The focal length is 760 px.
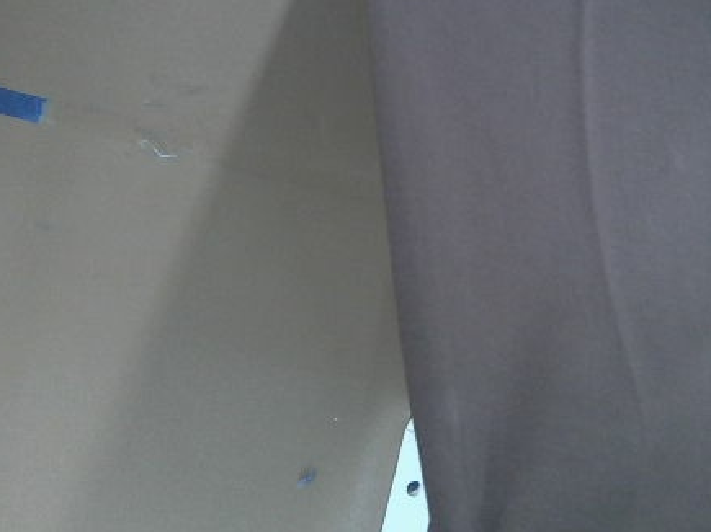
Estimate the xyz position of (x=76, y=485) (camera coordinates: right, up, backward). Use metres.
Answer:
(-0.117, -0.092, -0.333)

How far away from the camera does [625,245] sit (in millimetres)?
305

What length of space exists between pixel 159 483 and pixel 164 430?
2.4cm

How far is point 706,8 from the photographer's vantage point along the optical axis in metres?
0.313

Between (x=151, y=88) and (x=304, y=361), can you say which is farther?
(x=304, y=361)

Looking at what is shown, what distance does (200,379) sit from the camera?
332 mm

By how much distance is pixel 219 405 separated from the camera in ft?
1.100

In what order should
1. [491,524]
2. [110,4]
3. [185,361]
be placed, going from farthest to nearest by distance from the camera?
[185,361] > [110,4] > [491,524]

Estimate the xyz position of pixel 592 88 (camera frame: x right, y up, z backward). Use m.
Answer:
(0.097, 0.073, -0.304)

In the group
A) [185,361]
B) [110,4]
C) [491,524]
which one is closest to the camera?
[491,524]

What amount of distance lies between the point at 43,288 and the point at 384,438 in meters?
0.158

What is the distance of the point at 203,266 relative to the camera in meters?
0.324

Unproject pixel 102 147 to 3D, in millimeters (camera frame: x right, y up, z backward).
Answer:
(-101, 48, -310)

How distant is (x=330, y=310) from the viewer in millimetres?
334

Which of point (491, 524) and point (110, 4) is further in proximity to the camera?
point (110, 4)

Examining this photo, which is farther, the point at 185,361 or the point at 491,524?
the point at 185,361

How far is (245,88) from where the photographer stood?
0.313 meters

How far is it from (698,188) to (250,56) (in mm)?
193

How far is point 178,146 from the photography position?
31.3 cm

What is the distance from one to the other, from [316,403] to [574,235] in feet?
0.438

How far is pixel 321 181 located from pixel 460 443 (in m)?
0.140

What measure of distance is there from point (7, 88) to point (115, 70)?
0.041 m

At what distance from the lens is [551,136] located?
303 mm
